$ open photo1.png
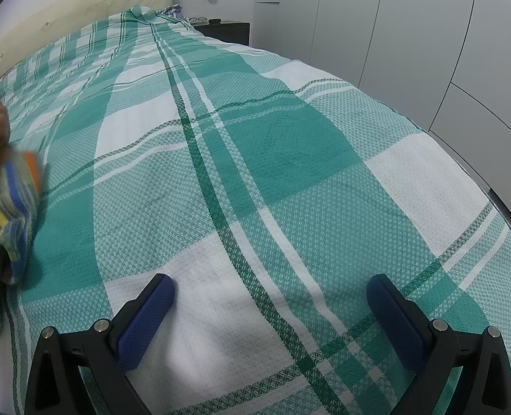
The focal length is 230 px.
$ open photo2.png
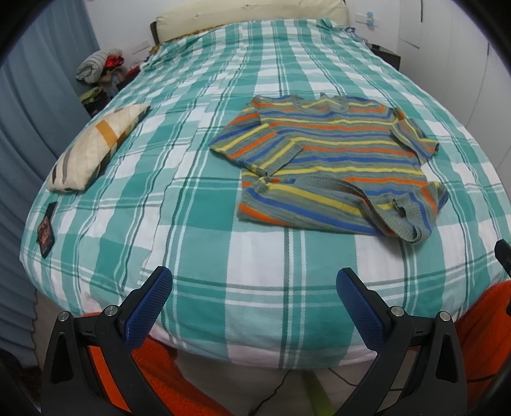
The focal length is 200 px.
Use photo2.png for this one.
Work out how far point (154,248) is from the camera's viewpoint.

around 11.0 in

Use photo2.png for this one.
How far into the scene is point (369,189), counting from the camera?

around 11.1 in

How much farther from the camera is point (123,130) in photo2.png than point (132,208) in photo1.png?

14.8 in

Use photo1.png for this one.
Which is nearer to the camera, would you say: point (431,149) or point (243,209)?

point (243,209)

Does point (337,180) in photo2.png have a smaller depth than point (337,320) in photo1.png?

no

